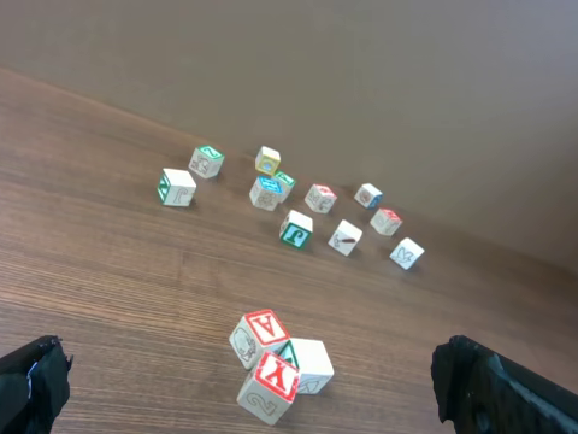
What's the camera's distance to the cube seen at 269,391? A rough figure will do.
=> 25 cm.
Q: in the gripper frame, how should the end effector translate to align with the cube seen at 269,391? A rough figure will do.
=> Right by 1 cm, down by 14 cm.
